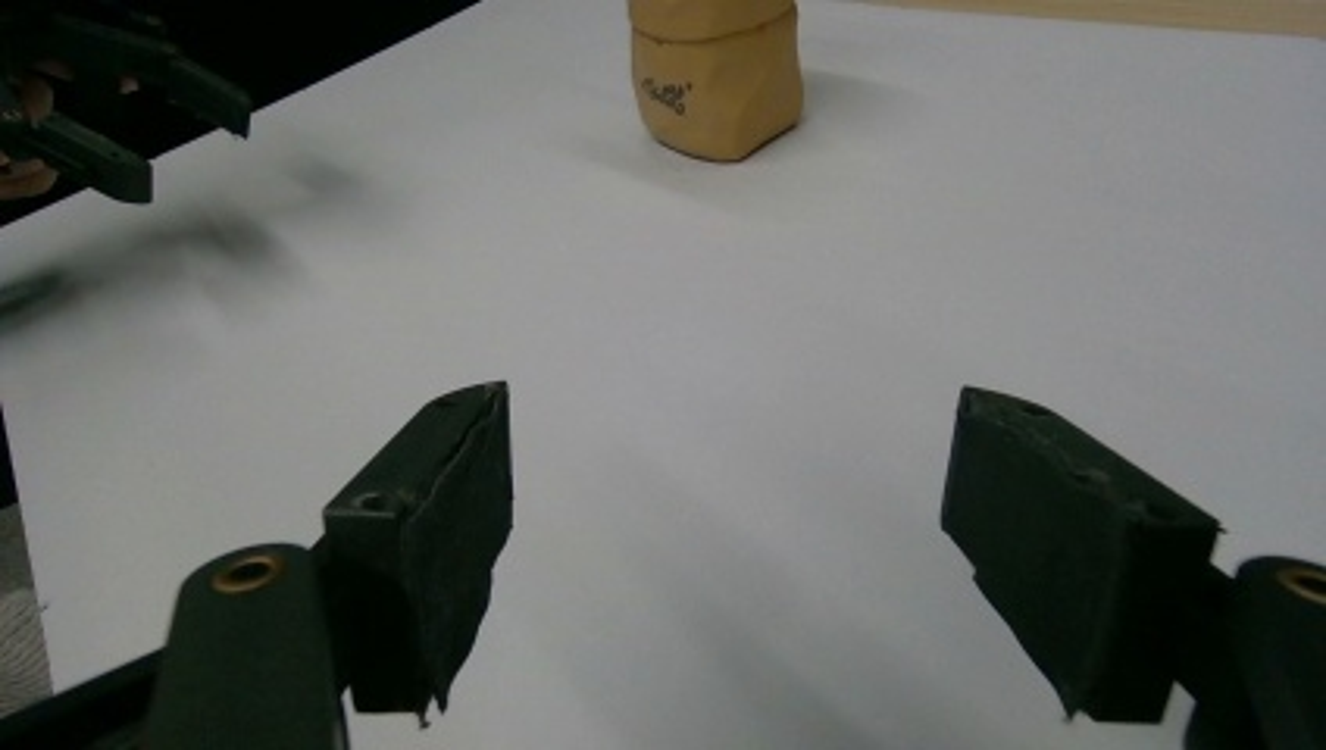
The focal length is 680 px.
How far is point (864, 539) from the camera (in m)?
0.176
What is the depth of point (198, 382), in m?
0.298
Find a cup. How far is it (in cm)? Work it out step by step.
Position in the image: (717, 76)
Edge pixels: (633, 81), (802, 81)
Size in the image = 802 - 633 = 169 px
True size ≈ 8.0 cm
Depth = focal length · true size / size in the image = 680 · 8.0 / 169 = 32.2 cm
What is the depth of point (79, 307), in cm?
37.5
